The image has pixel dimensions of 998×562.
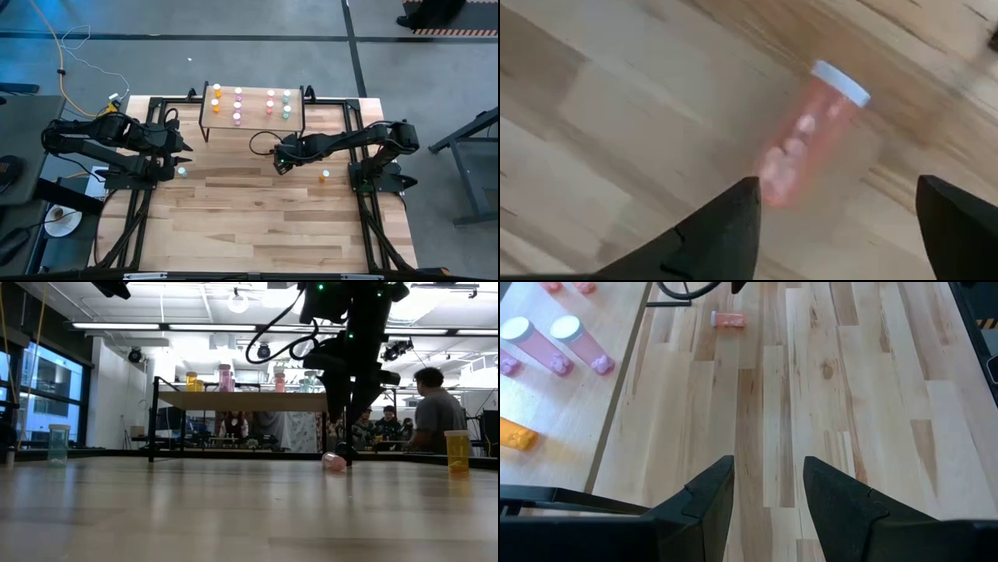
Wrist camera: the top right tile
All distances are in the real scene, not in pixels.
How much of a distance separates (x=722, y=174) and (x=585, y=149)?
0.06 m

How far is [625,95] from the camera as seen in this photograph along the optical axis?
0.633 ft

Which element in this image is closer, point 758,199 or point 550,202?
point 758,199

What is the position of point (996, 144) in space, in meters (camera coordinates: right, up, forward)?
(0.118, -0.003, 0.174)

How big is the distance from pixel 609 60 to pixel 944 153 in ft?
0.54

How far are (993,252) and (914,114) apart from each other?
0.12 metres

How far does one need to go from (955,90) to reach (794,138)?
80 mm

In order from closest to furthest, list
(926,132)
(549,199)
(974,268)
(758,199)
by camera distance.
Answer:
(974,268)
(758,199)
(926,132)
(549,199)

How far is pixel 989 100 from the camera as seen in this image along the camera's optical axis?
173mm

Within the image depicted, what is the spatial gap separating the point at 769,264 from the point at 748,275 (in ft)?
0.34

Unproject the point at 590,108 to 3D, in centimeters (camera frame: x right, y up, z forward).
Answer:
(-7.2, 1.5, 19.5)

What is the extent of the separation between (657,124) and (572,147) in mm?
41

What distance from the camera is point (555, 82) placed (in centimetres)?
19.7

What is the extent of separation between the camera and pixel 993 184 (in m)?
0.17

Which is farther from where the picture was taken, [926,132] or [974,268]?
[926,132]

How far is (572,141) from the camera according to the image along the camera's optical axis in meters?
0.20

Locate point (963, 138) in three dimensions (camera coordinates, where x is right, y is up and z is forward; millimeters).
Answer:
(102, 0, 175)

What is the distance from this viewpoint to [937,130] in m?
0.18

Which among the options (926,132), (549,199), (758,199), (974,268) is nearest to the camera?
(974,268)

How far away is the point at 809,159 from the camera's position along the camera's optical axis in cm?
18.5

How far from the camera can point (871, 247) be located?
0.18m

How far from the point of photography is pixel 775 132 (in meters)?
0.19
